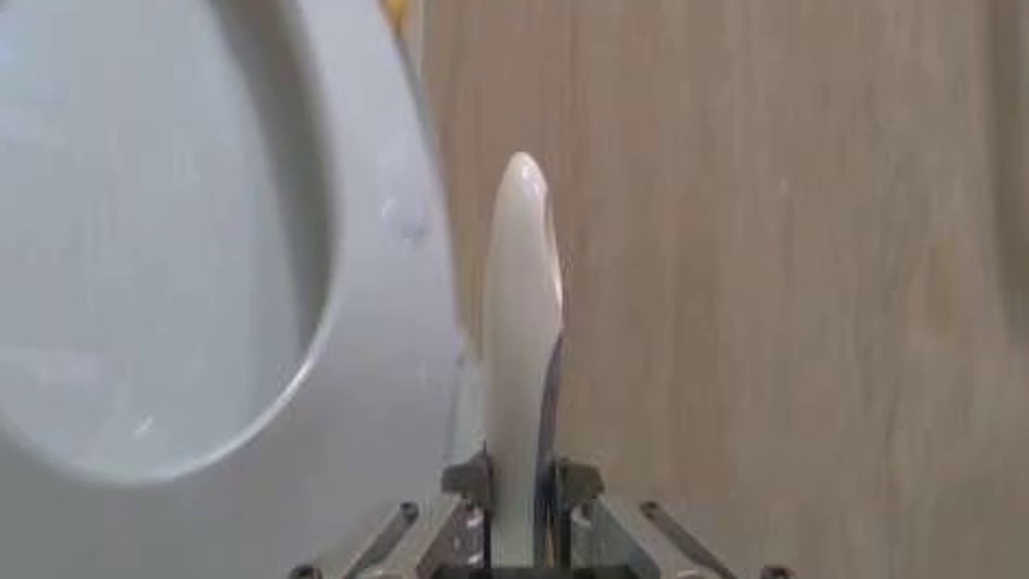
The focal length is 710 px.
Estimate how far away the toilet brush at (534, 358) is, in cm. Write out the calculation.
Actual size ≈ 2.3 cm
Opposite edges: (485, 358), (561, 358)
Size in the image = 561 − 485 = 76 px
Distance from the camera = focal length × actual size / size in the image = 710 × 2.3 / 76 = 21.5 cm
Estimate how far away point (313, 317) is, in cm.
41.0
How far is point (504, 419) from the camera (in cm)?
20.6
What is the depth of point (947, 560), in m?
0.488
